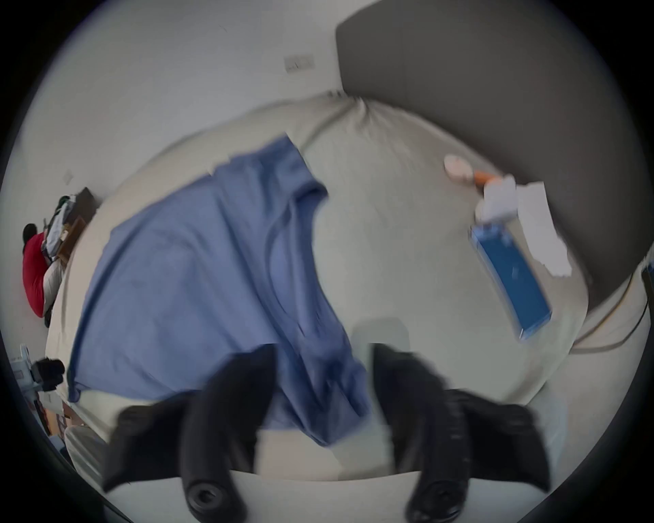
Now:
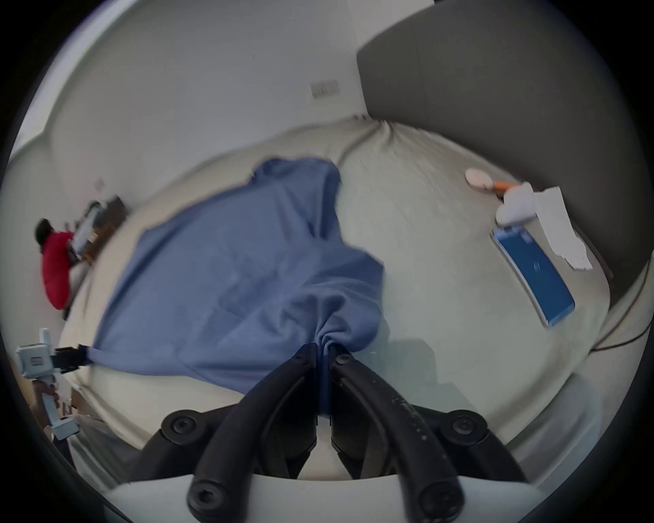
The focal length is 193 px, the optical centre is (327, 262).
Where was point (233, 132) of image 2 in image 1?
[201, 111]
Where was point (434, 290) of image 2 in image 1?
[404, 296]
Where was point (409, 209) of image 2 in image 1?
[382, 201]
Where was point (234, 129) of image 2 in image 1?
[202, 108]
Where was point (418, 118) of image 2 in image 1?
[397, 98]
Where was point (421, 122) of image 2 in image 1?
[400, 102]
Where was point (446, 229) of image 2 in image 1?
[421, 224]
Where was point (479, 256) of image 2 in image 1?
[454, 257]
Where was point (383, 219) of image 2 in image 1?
[352, 212]
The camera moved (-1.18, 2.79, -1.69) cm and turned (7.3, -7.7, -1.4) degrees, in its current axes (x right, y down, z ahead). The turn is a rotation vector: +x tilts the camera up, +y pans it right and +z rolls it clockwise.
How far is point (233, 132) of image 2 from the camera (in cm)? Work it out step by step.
Match in image 1: (201, 111)
Lens distortion: too large to triangulate
Estimated depth ≈ 103.9 cm
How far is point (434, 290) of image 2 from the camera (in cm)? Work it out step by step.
Match in image 1: (404, 296)
Lens distortion: too large to triangulate
Estimated depth ≈ 17.5 cm
